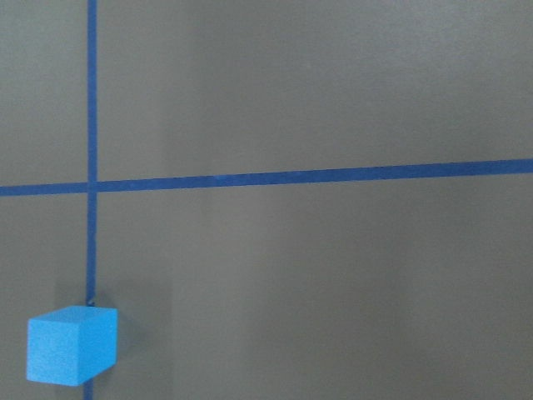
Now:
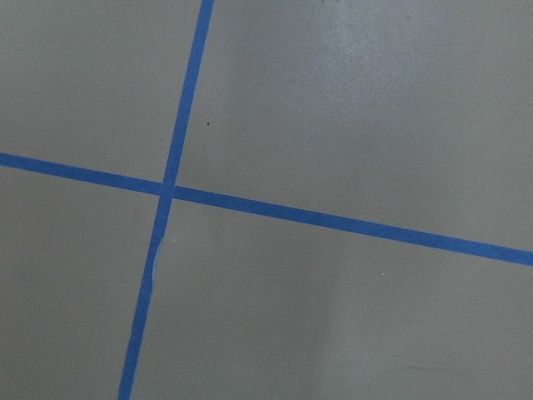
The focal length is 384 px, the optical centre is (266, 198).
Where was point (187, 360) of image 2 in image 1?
out of view
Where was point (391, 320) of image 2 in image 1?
out of view
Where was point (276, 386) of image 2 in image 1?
out of view
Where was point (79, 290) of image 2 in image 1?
[507, 293]
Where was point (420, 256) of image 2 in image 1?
out of view
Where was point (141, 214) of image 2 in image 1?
out of view
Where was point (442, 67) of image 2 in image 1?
out of view
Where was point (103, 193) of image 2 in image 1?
[506, 183]
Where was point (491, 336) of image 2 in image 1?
out of view
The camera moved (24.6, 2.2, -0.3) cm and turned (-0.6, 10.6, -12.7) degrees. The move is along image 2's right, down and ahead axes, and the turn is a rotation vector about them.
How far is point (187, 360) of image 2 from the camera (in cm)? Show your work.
Same point in image 1: out of view, so can't triangulate
Depth by eye ~ 29.3 cm
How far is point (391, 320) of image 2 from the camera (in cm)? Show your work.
Same point in image 1: out of view, so can't triangulate
Depth by eye ~ 28.7 cm
